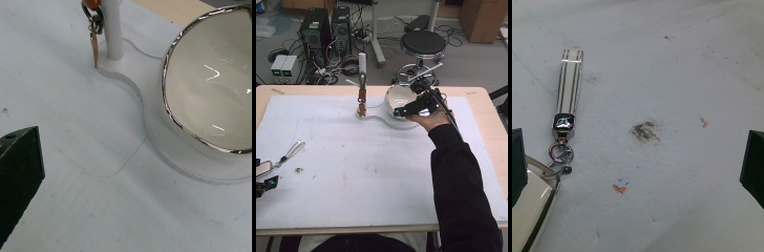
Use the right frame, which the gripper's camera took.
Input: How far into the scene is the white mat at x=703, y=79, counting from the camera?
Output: 248 millimetres or so.
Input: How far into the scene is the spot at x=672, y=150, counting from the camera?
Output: 180 millimetres or so.
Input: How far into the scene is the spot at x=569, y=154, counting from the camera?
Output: 154 millimetres or so.
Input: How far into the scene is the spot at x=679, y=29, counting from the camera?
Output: 311 millimetres or so.
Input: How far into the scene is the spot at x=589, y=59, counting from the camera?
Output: 233 millimetres or so.
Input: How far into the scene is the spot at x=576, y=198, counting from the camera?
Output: 139 millimetres or so.
